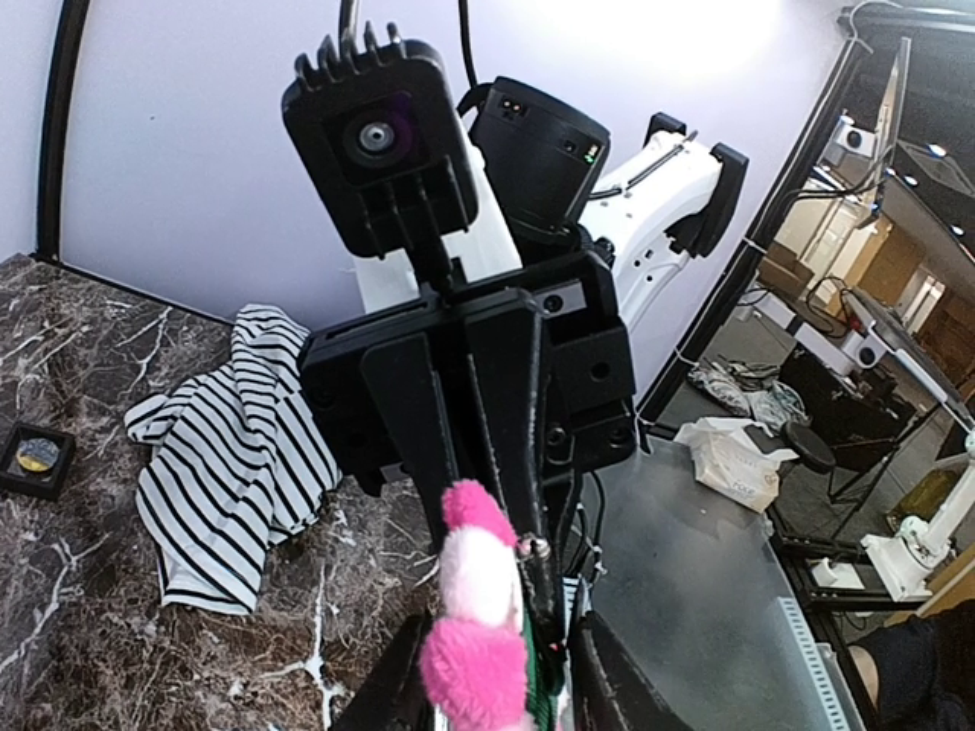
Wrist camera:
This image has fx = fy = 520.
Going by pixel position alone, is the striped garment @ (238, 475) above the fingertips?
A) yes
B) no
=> A
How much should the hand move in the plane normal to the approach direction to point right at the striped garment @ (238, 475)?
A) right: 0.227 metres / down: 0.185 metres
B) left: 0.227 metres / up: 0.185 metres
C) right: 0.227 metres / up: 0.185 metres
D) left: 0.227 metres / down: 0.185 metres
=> D
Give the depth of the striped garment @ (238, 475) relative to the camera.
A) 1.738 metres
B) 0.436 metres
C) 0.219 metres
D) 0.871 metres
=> B
